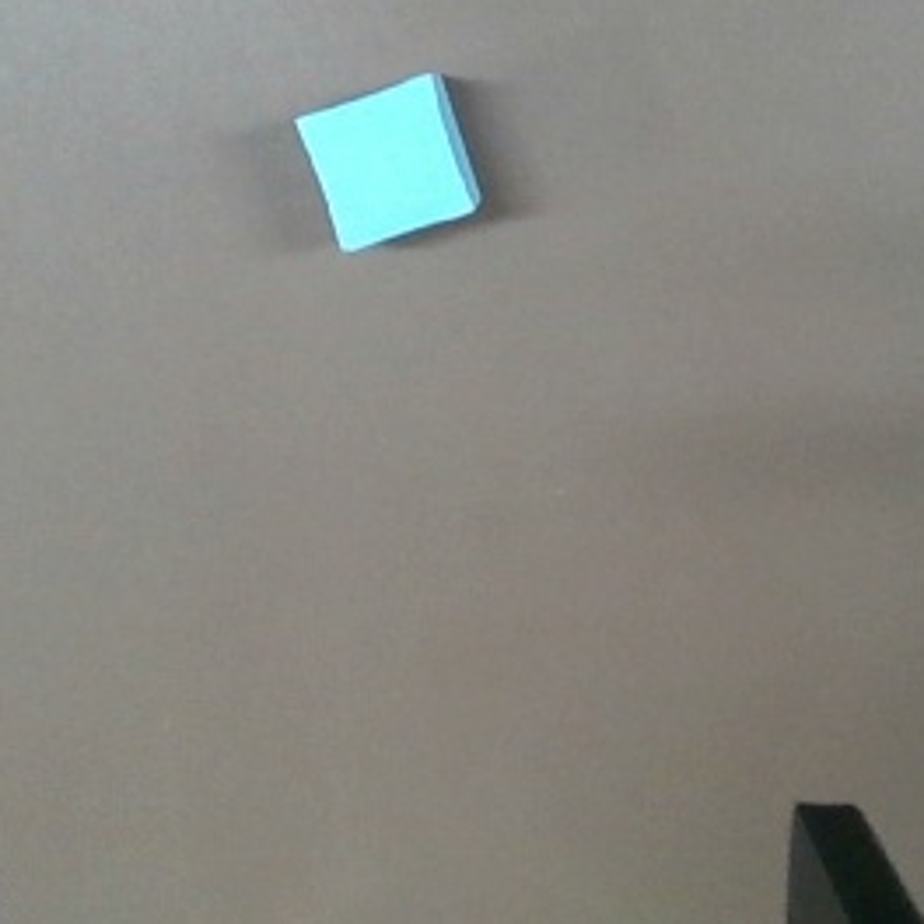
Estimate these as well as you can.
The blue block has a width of 6.0 cm.
